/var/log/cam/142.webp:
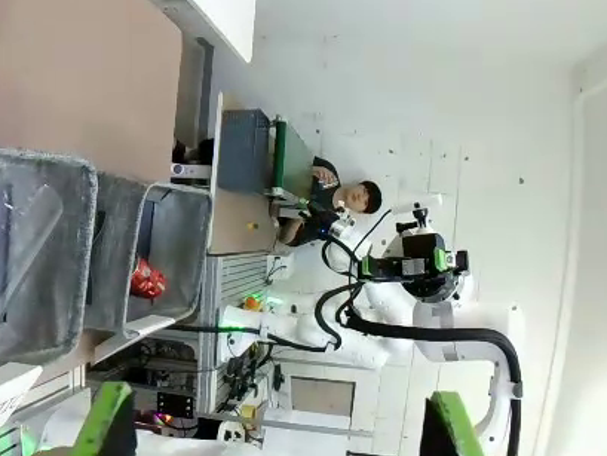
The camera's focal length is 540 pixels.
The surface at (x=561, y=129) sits 3.10 m from the camera.
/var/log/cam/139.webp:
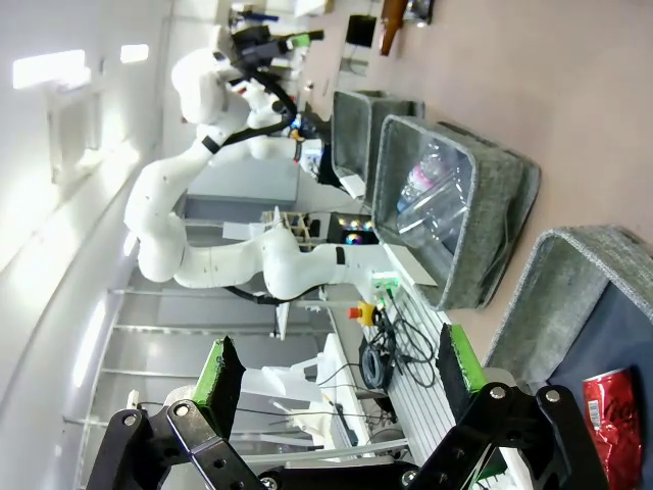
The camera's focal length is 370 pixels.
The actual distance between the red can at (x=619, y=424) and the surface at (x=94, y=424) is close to 3.20 m.
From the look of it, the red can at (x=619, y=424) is 0.22 m from the camera.
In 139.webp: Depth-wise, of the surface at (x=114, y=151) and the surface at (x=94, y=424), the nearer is the surface at (x=94, y=424).
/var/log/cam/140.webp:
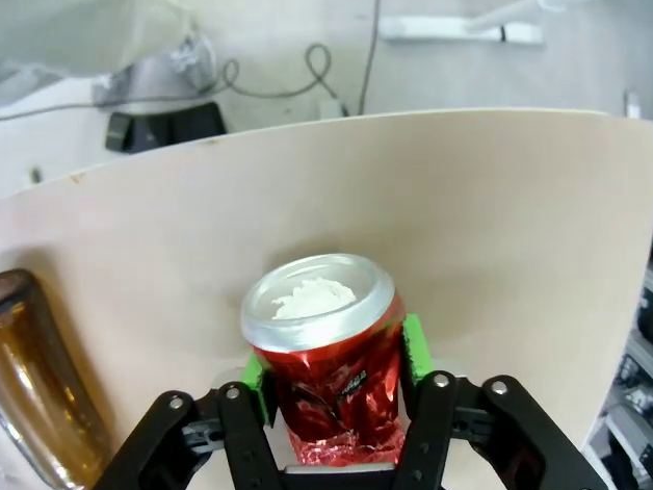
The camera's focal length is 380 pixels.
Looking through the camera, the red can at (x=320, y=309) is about 0.11 m away.
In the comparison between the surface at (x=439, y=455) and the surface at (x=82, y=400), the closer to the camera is the surface at (x=439, y=455).
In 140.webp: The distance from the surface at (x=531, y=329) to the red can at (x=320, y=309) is 0.10 m.
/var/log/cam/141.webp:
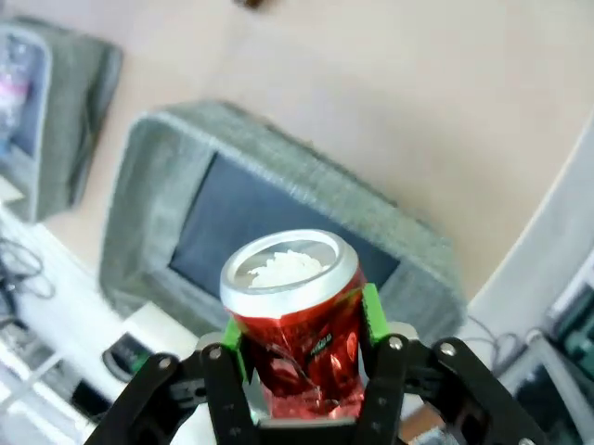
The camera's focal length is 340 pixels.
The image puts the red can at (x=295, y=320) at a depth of 0.11 m.
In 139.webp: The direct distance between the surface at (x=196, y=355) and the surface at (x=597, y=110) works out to 3.60 m.
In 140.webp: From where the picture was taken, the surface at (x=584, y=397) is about 0.17 m away.
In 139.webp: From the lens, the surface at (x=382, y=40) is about 0.76 m away.
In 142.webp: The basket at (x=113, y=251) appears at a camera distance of 0.67 m.
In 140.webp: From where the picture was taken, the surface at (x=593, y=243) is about 0.13 m away.
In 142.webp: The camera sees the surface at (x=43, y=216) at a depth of 0.56 m.
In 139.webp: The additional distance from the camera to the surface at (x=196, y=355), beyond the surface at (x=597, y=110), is 3.03 m.
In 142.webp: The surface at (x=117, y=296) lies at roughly 0.68 m from the camera.
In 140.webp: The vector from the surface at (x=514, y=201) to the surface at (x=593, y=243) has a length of 0.05 m.
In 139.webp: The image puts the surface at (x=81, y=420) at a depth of 2.25 m.
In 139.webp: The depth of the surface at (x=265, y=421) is 2.72 m.
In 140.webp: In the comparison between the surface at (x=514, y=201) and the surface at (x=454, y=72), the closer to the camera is the surface at (x=514, y=201).
